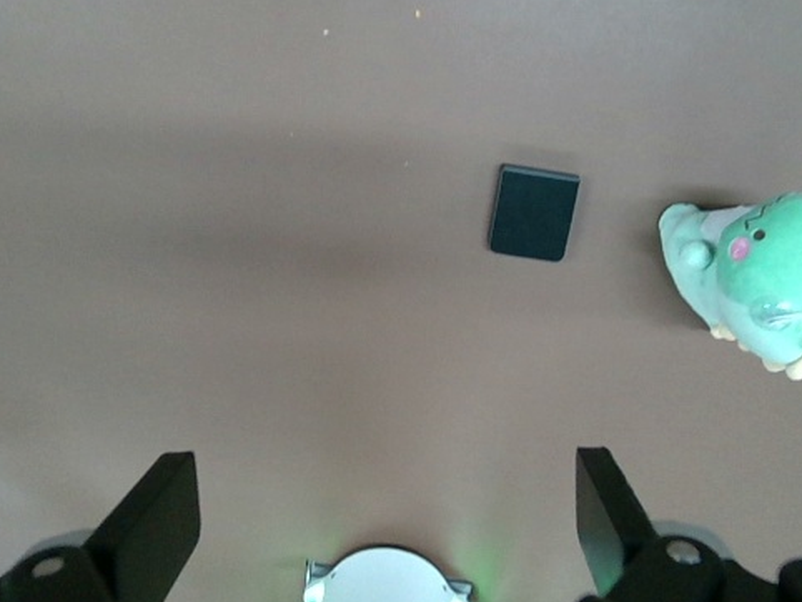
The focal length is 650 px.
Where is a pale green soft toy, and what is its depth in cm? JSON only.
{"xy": [779, 273], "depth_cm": 43.6}
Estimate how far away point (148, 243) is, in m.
0.63
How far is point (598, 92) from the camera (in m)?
0.57
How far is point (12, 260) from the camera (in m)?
0.64
